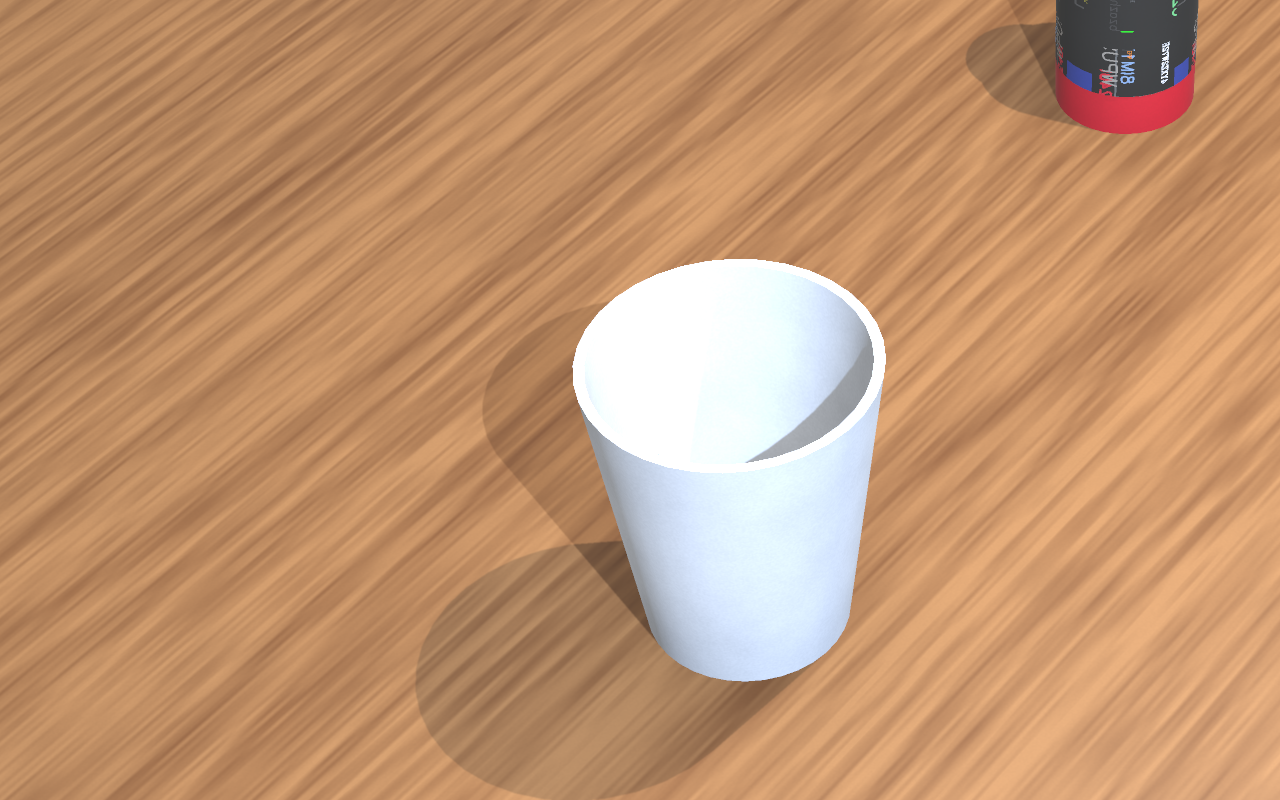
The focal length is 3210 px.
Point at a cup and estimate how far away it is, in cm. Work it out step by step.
Pixel: (736, 397)
Endpoints: (686, 667), (744, 259)
Size in the image = √((744 - 686)² + (667 - 259)²) = 412 px
Real size ≈ 11.2 cm
Distance from the camera = focal length × real size / size in the image = 3210 × 11.2 / 412 = 87.3 cm
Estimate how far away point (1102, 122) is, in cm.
102.3
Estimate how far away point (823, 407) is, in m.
0.867
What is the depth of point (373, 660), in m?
0.885
